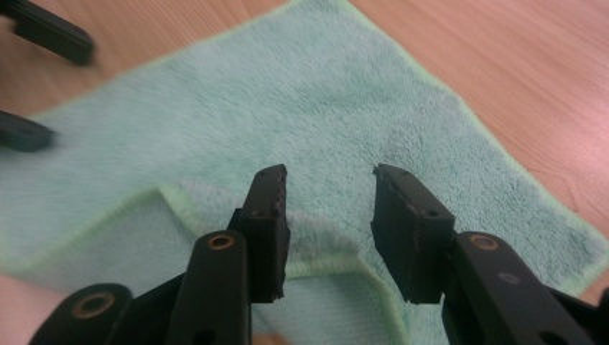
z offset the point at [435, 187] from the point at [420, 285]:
9 centimeters
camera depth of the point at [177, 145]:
17 centimeters
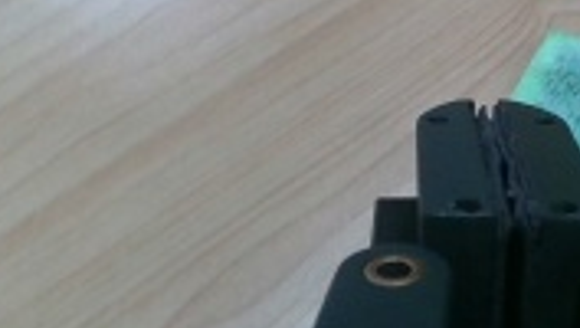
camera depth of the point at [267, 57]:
21 centimeters
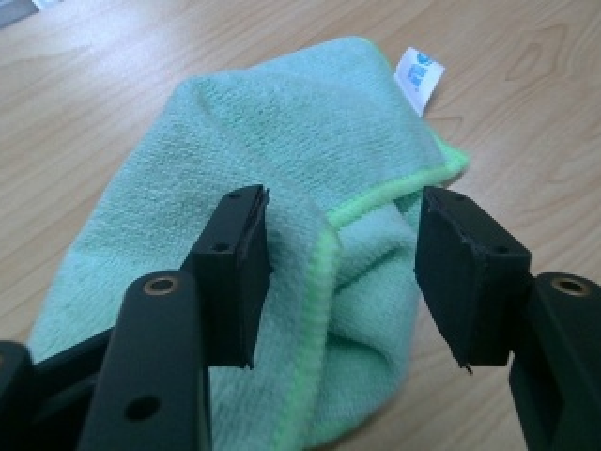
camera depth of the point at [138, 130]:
19 centimeters
